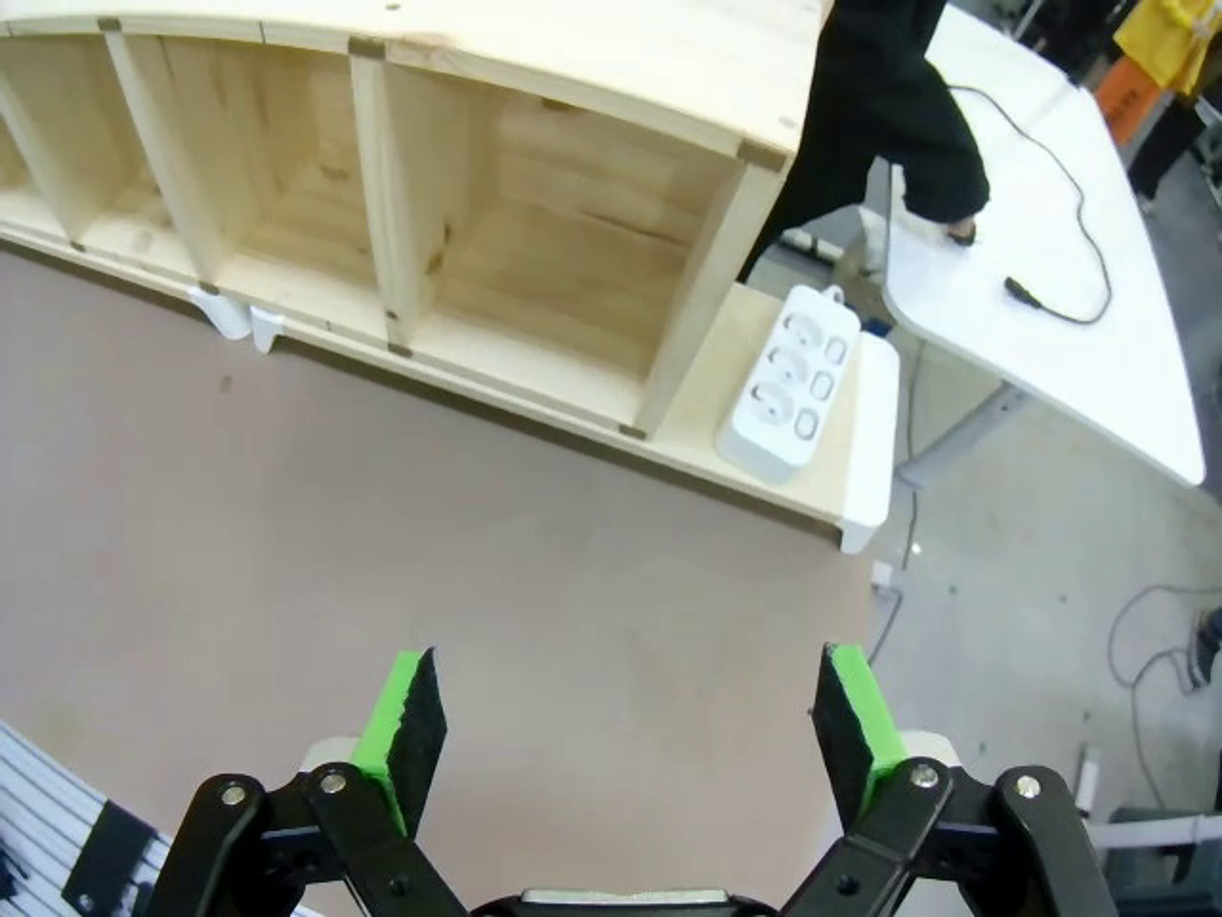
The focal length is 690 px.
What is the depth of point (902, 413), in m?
1.788
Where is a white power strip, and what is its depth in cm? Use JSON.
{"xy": [774, 425], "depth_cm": 50.7}
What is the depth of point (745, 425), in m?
0.503
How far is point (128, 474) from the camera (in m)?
0.488
